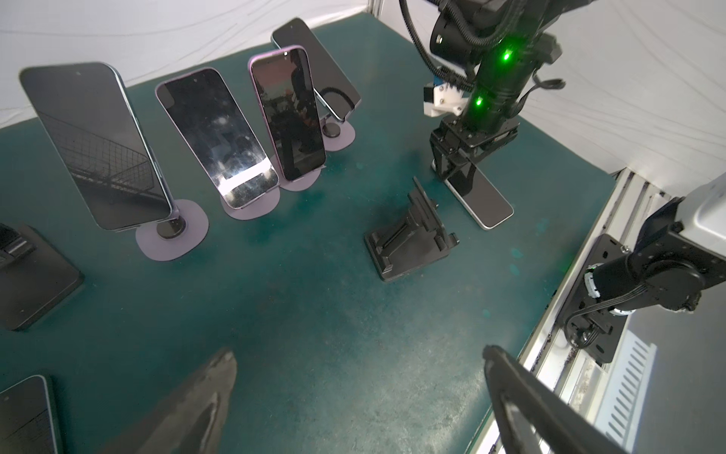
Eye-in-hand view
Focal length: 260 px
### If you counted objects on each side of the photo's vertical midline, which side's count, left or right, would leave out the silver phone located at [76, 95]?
Right

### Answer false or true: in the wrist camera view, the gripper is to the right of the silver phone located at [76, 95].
True

